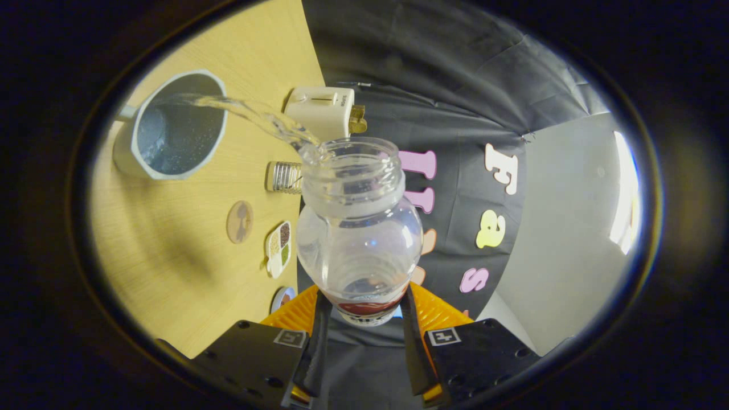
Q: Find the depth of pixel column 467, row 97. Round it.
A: Roughly 28 inches.
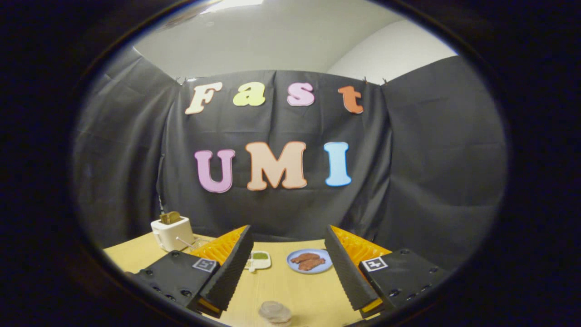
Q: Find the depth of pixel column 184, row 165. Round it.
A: Roughly 33 inches.
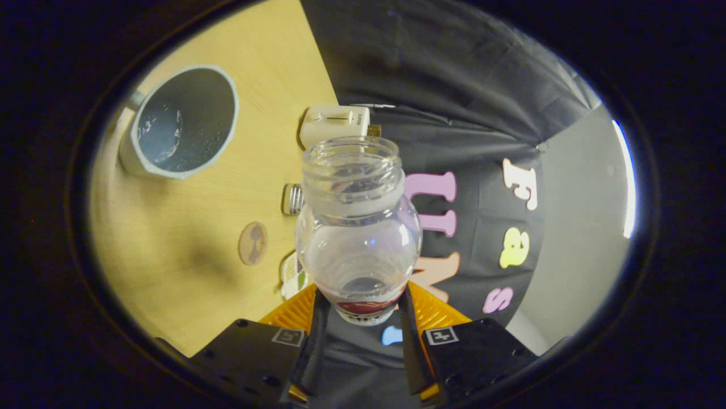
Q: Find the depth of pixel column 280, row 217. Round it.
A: Roughly 14 inches.
